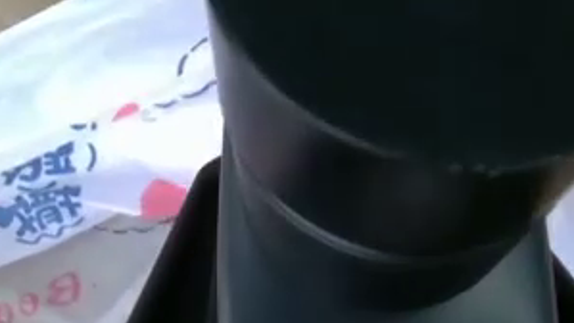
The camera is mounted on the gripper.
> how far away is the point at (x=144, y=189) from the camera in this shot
I'd estimate 0.320 metres.
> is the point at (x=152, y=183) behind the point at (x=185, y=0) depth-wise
yes
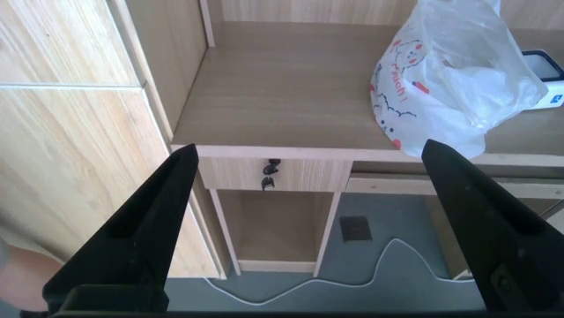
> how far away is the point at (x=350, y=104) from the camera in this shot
I'd estimate 0.555 metres.
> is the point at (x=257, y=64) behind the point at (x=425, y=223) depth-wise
no
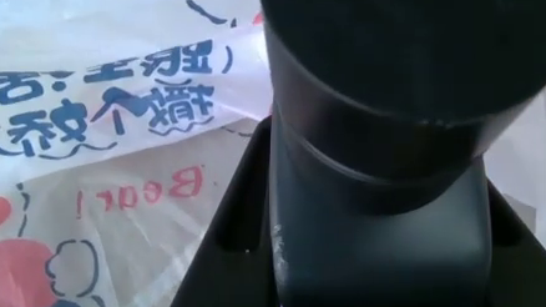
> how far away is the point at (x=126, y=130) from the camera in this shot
I'd estimate 0.208 metres.
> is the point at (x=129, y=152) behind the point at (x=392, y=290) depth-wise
yes
